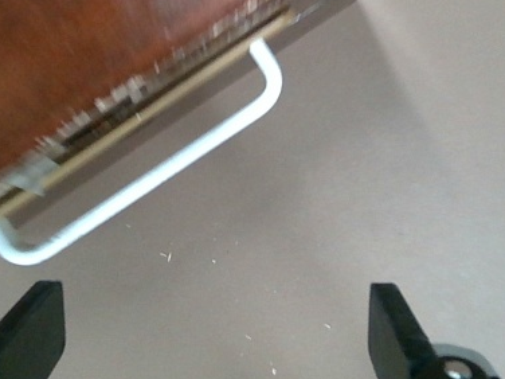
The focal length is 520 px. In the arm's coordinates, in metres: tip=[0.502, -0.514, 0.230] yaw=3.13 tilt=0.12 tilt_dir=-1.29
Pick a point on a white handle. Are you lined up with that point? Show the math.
White handle: at (0, 234)
Where the gripper would land: (247, 203)
Offset right in the picture ≈ -0.113 m
Offset up in the picture ≈ 0.008 m (measured in the arm's xy plane; from this camera angle, the point appears below the landing spot)
Picture right, in the arm's axes = (cos(yaw), sin(yaw)) = (cos(3.13), sin(3.13)) = (-1.000, 0.012)
Picture up, in the arm's axes = (-sin(yaw), cos(yaw)) = (-0.012, -1.000)
Move = offset right × picture right + offset up × picture up = -0.113 × (-1.000, 0.012) + 0.008 × (-0.012, -1.000) = (0.113, -0.009) m
New position = tip + move = (0.502, -0.514) + (0.113, -0.009) = (0.615, -0.523) m
Distance to move = √(0.113² + (-0.009)²) = 0.113 m
Lined up (within 0.02 m)? 0.113 ≥ 0.02, so no
